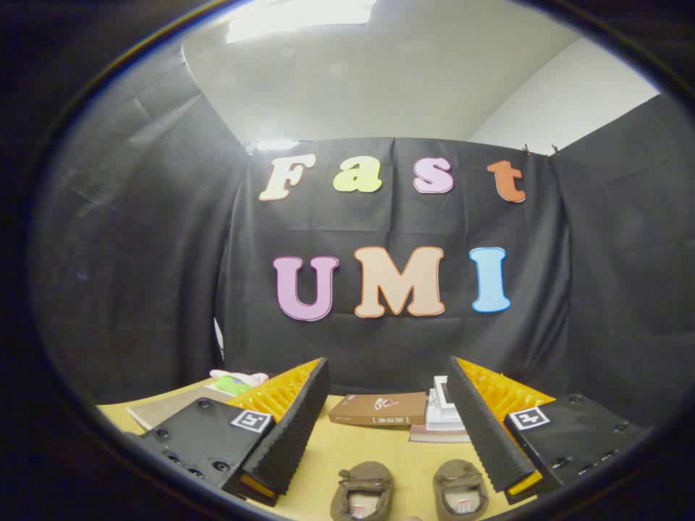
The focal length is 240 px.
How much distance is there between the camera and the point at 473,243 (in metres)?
0.904

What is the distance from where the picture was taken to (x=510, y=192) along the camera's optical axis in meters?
0.905

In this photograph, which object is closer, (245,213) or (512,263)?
(512,263)

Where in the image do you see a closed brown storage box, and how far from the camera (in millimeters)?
(379, 409), 529 millimeters

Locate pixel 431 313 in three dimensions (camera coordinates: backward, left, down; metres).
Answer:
(-0.886, -0.329, 0.246)

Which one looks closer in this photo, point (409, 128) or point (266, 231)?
point (266, 231)

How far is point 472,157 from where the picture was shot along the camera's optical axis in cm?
100.0

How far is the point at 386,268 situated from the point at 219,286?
0.823 metres

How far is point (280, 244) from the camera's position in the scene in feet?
3.683

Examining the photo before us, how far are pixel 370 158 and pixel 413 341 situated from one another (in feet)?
3.298

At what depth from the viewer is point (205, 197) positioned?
3.099 feet

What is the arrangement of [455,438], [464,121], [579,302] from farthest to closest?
1. [464,121]
2. [579,302]
3. [455,438]

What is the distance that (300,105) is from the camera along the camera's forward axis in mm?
1726

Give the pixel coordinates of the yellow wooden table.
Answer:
(359, 449)

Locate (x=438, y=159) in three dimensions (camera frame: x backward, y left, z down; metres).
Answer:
(-1.023, -0.426, -0.587)

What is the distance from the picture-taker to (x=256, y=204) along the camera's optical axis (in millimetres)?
1217

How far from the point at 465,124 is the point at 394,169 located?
5.969ft

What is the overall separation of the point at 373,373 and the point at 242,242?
3.092 feet

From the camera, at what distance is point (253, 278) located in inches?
43.04
